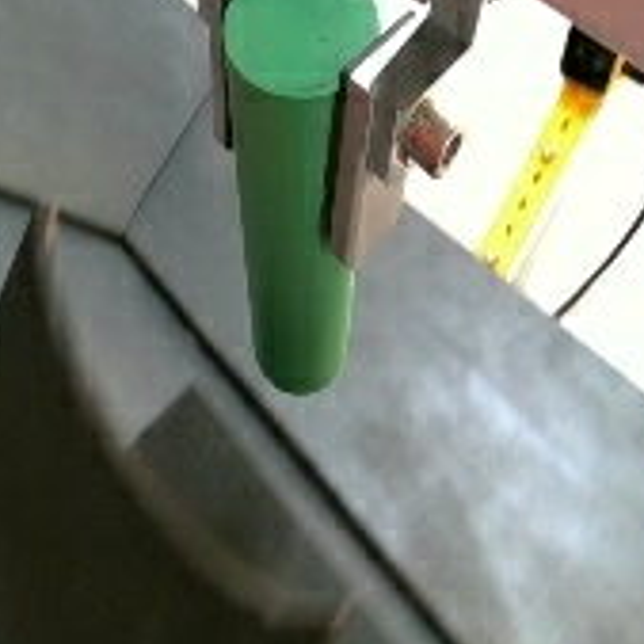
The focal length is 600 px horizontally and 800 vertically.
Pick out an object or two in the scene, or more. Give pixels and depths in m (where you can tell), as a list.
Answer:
- fixture beneath [173, 504]
- yellow tape measure [546, 161]: 0.516 m

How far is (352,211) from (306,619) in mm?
59

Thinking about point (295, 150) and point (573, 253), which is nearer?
point (295, 150)

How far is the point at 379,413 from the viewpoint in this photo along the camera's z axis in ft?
1.27

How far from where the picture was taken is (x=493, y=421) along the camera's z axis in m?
0.39

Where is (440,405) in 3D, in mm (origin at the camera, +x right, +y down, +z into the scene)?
(75, 40, 394)

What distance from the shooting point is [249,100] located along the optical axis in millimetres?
115

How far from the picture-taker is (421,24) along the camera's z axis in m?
0.11

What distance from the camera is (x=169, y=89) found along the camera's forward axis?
0.52 meters

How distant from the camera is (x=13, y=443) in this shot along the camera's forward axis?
15.6 cm

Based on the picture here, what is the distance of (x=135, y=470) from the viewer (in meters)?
0.14

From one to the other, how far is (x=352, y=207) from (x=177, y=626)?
0.07 m

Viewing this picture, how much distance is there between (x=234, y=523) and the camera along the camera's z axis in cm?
22.6

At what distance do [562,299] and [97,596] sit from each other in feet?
1.60

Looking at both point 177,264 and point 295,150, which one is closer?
point 295,150

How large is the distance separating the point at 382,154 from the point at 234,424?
269 mm

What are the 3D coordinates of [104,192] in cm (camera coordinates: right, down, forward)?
(-16.8, -7.5, 44.5)

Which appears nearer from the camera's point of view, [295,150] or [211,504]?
[295,150]
